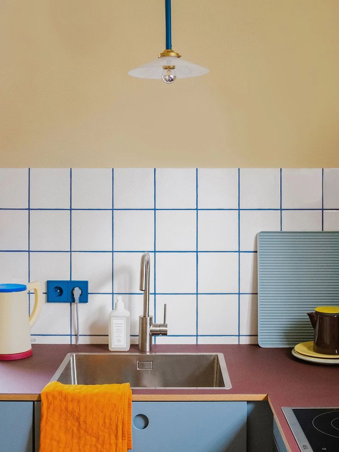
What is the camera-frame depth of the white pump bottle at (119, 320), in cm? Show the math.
Opposite edges: (119, 296), (119, 351)
Real size across the line of sight ≈ 19.7 cm
Size in the image = 351 − 296 = 55 px
Focal length ≈ 470 px
Distance from the camera = focal length × real size ÷ size in the image = 470 × 19.7 ÷ 55 = 168.3 cm
